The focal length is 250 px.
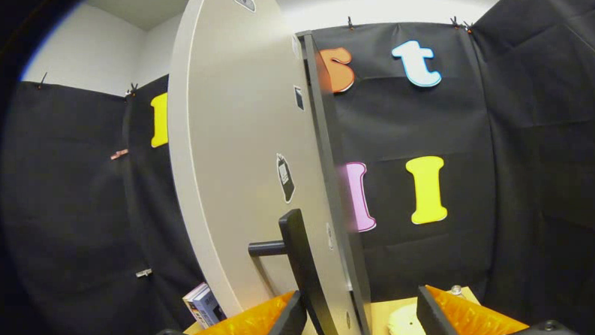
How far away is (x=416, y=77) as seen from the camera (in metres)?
0.870

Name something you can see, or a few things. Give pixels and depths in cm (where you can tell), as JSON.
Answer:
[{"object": "dark bar handle", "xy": [308, 277]}, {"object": "booth wall", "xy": [548, 172], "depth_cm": 51.0}, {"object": "shoe cabinet door", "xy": [232, 164]}]

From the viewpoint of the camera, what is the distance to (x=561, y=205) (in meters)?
0.440

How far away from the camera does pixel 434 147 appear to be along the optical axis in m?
0.862

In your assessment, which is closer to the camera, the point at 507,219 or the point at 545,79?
the point at 545,79

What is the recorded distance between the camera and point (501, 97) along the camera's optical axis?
710 mm

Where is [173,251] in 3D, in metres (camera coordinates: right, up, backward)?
(-0.648, -0.442, -1.057)

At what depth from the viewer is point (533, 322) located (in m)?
0.433

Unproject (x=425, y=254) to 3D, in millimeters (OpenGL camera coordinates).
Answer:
(522, -419, -870)

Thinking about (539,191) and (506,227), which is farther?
(506,227)

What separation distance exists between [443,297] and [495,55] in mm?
1125

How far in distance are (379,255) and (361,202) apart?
0.275m

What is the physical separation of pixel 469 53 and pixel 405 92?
41.6cm

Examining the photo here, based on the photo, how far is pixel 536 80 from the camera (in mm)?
496

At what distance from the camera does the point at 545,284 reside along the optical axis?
0.450 meters

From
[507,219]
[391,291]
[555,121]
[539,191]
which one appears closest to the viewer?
[555,121]

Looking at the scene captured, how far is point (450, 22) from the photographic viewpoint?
0.838 metres

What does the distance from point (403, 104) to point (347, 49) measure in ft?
1.232
